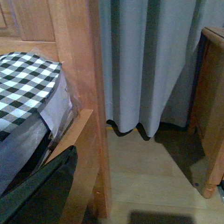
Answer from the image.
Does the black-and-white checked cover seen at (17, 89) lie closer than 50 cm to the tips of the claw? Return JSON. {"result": true}
